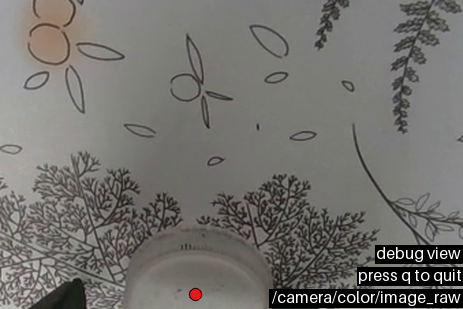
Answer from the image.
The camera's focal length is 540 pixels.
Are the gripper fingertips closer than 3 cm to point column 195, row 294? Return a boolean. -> true
